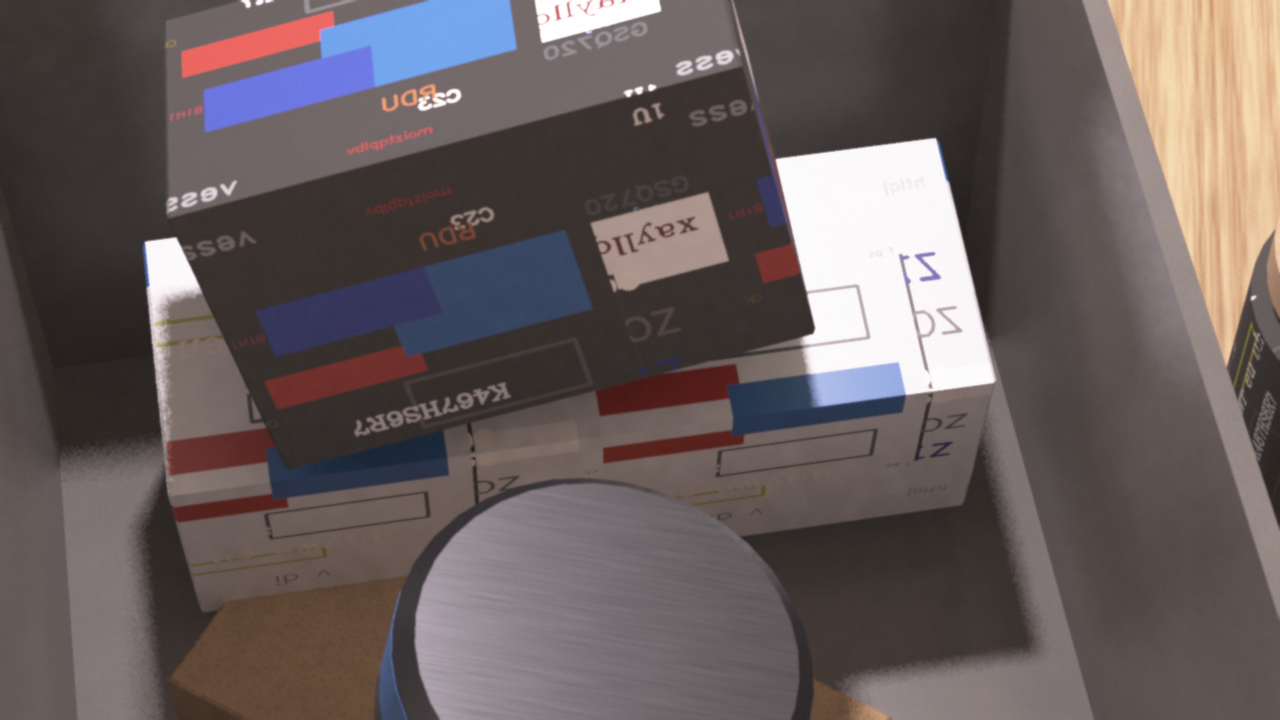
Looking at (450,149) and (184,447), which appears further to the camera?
(184,447)

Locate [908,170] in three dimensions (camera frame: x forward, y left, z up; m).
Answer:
(0.750, -0.065, 0.046)

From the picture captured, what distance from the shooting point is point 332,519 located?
0.73 meters

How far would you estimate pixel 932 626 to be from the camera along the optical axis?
784mm

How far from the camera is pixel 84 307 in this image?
80.9 centimetres

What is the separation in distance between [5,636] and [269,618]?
0.382 feet

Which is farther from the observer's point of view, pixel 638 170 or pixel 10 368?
pixel 10 368

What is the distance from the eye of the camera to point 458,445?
714 millimetres

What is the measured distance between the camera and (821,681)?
77.5 centimetres

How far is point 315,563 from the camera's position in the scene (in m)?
0.75

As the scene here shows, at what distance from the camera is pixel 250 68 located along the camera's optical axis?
0.66 m

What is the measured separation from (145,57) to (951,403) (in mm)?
207

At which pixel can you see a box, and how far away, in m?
(471, 204), 0.640 m

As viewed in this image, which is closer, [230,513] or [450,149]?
[450,149]

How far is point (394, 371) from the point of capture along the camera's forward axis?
0.67m

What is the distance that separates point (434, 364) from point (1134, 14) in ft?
1.03

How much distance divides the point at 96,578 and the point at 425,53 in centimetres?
20.9

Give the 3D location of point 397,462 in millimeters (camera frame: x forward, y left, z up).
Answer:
(712, 56, -24)
